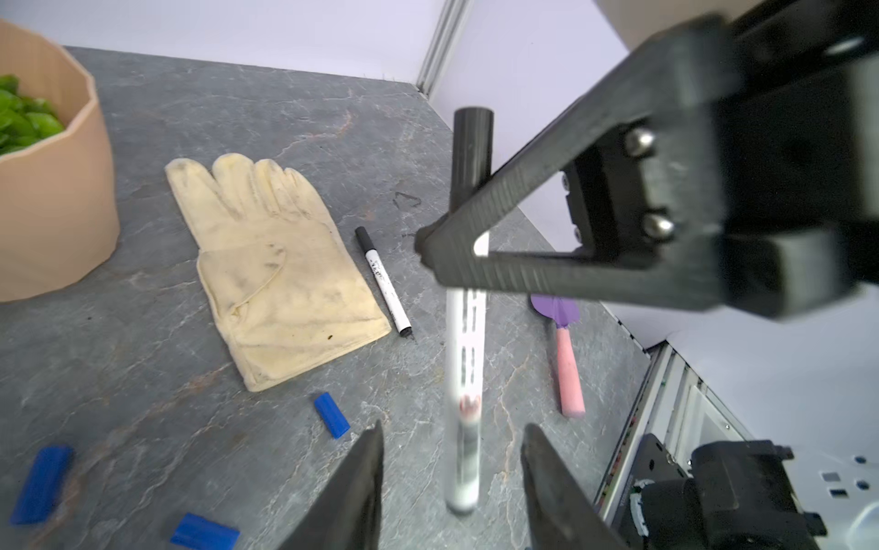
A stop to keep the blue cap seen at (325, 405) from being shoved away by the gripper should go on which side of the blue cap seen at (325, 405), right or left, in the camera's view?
Left.

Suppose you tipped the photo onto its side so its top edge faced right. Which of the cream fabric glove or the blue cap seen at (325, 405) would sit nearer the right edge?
The cream fabric glove.

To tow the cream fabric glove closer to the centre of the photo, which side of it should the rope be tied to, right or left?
Right.

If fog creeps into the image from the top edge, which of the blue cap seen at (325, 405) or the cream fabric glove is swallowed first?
The cream fabric glove.

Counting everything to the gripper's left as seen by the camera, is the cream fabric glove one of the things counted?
Yes.

